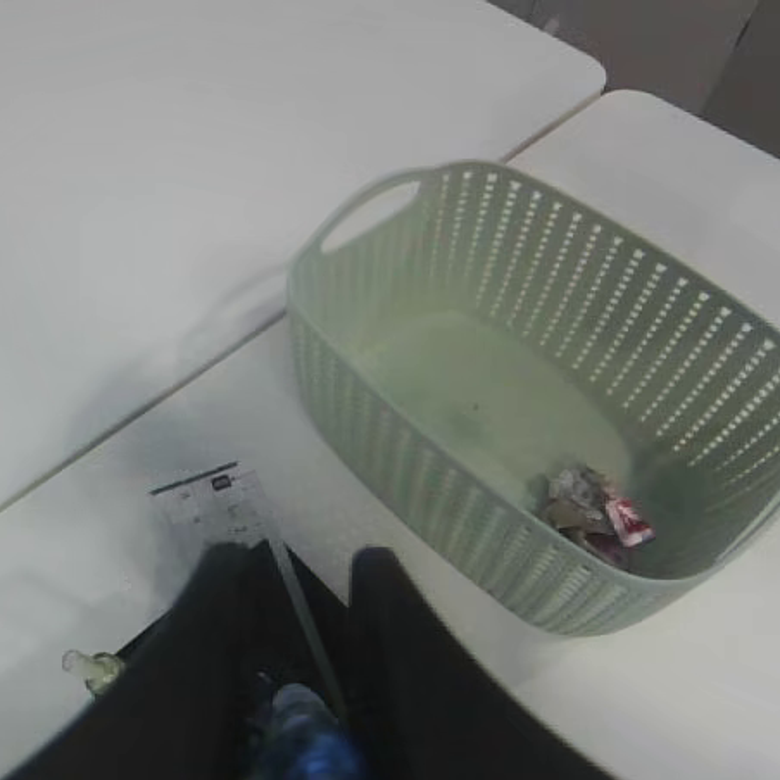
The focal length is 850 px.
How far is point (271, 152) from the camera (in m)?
0.568
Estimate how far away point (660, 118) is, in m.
0.608
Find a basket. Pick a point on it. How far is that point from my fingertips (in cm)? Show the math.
Where the fingertips would meet: pixel (300, 609), depth ≈ 12.0 cm
Basket: pixel (496, 337), depth ≈ 47.3 cm
Ahead = object depth - fingertip depth = 47.3 - 12.0 = 35.3 cm
Right of the fingertips ≈ 11.6 cm
Down from the fingertips ≈ -5.9 cm
Distance = sqrt(ahead^2 + right^2 + down^2) = sqrt(35.3^2 + 11.6^2 + (-5.9)^2) = 37.6 cm
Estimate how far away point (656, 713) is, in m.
0.353
